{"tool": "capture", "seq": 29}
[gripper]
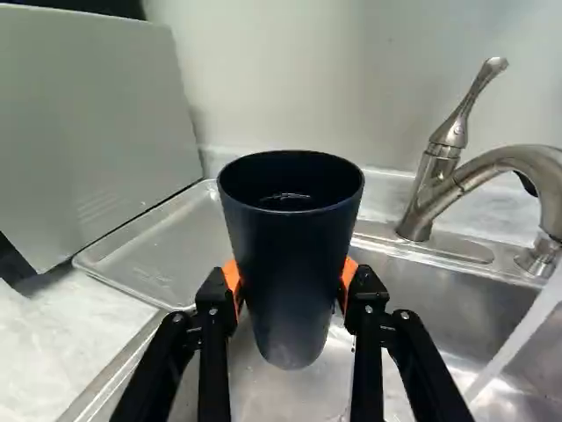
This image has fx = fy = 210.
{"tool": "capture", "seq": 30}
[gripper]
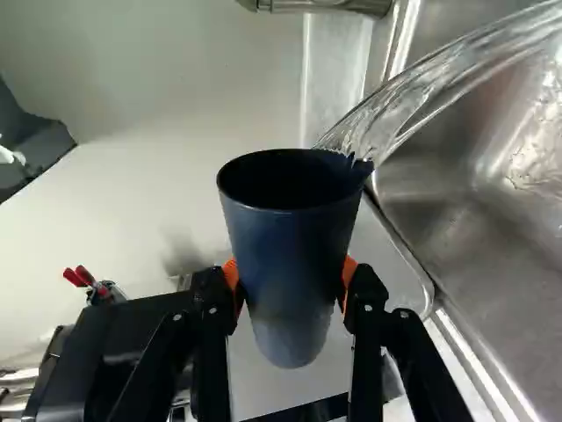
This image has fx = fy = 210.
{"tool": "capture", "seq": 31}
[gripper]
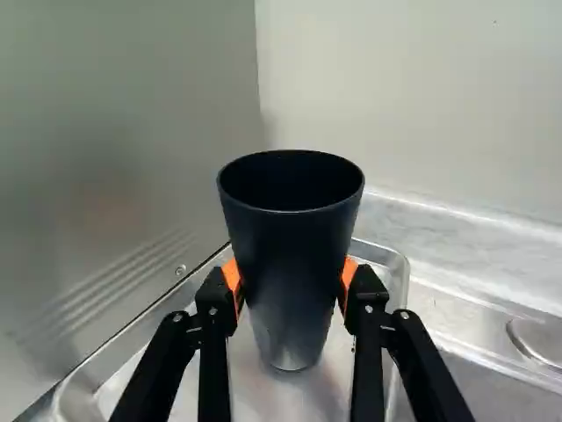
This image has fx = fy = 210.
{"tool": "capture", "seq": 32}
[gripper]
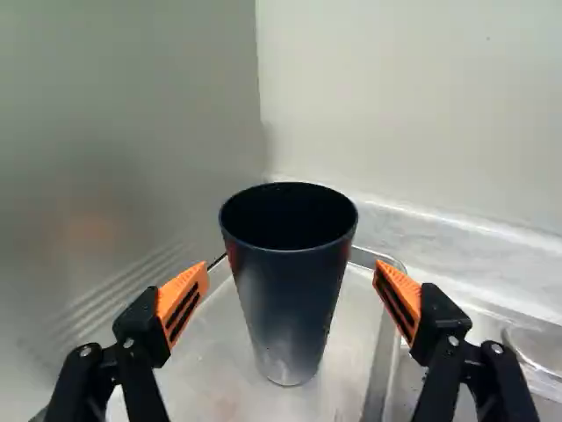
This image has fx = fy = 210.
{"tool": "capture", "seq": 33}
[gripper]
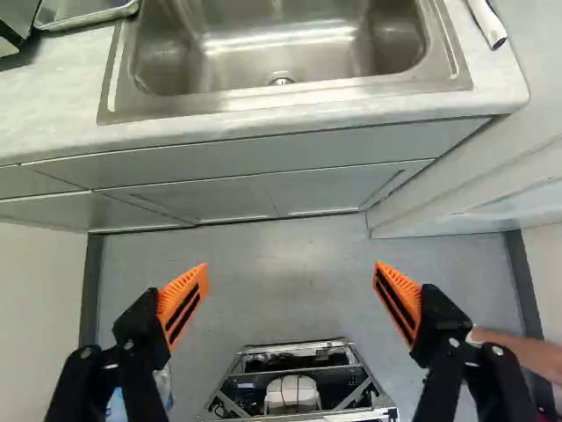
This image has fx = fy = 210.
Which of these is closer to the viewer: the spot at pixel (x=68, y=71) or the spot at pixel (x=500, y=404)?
The spot at pixel (x=500, y=404)
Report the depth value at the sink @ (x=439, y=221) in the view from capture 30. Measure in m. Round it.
About 0.31 m
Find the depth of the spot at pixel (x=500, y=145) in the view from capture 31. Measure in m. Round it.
About 0.24 m
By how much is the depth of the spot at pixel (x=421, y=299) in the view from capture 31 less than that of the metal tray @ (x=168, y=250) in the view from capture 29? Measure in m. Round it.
0.09 m
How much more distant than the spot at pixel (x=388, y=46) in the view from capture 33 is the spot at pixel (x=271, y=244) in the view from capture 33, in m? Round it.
About 0.66 m
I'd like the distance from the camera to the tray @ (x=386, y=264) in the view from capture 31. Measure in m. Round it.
About 0.30 m
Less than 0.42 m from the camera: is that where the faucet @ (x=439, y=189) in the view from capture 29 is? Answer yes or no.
Yes
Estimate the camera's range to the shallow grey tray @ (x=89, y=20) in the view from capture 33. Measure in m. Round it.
About 0.39 m
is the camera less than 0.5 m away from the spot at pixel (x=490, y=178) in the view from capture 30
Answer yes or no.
Yes
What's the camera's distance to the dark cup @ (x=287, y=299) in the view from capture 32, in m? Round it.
About 0.12 m
